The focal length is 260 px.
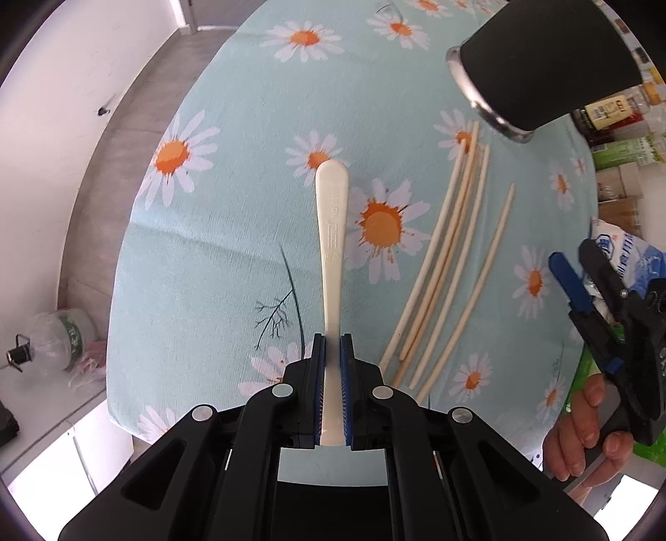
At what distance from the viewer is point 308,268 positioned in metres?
0.140

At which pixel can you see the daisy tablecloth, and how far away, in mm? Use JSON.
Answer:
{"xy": [215, 257], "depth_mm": 129}

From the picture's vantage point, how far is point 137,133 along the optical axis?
0.372 ft

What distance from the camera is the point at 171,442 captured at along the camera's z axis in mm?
50

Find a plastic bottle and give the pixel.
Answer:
[62, 338]

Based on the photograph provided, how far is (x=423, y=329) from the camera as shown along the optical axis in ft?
0.498

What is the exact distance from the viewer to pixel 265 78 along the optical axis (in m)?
0.129

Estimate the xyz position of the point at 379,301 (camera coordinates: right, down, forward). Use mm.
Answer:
(26, 13, 148)

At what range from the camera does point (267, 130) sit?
0.132m

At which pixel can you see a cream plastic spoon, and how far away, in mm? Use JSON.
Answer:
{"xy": [333, 217], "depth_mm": 110}

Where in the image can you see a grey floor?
(115, 138)

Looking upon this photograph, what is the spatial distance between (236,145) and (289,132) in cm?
3.2

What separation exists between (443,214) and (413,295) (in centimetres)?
5.7

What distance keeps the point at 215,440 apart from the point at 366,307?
0.351ft

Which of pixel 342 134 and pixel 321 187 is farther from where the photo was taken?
pixel 342 134

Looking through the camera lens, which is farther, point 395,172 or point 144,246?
point 395,172

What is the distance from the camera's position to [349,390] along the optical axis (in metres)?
0.083

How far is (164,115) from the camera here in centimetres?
11.7

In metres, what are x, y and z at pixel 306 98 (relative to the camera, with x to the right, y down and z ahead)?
(-0.018, -0.116, 0.136)

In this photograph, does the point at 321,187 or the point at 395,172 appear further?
the point at 395,172

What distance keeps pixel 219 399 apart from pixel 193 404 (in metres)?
0.019
